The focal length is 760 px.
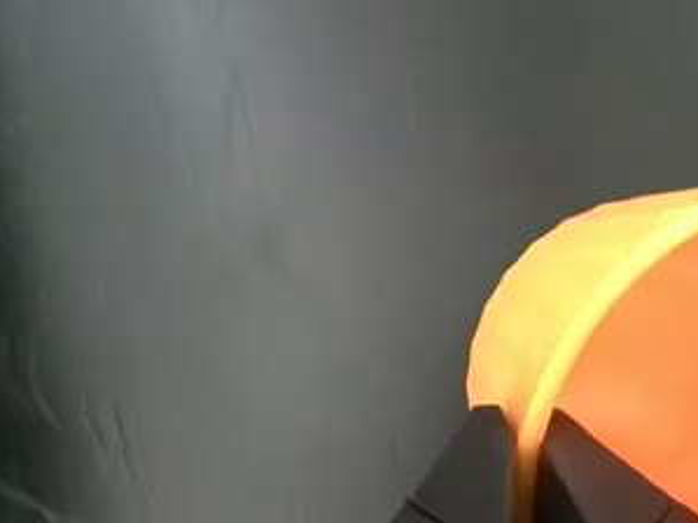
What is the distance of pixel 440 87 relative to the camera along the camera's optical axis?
27.7 centimetres

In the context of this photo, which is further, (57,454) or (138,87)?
(138,87)

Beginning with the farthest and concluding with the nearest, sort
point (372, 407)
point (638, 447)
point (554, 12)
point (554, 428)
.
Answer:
point (554, 12)
point (372, 407)
point (638, 447)
point (554, 428)

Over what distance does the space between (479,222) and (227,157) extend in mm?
93

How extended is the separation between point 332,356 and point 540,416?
0.173 metres

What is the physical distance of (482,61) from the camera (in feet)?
0.908

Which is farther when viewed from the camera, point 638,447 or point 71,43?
point 71,43

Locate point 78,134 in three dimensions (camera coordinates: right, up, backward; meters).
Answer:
(-0.095, 0.045, -0.289)

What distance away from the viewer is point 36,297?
277 mm

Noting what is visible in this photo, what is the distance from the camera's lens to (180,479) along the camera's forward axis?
258 millimetres

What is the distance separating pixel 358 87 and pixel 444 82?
31 mm

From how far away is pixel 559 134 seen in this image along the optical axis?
0.268 meters

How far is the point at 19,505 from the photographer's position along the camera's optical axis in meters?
0.263

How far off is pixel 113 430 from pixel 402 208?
124mm

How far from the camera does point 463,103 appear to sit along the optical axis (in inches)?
10.80

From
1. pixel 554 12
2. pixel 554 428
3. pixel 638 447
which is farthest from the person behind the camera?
pixel 554 12

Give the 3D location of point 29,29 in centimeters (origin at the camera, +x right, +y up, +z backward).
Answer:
(-11.5, 8.4, -30.0)

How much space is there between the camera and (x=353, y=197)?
272 millimetres

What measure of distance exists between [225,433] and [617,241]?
18.4 centimetres

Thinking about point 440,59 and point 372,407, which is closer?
point 372,407

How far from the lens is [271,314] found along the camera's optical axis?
0.873ft

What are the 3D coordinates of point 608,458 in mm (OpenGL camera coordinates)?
(30, -23, -82)

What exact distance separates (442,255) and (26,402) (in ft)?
0.493
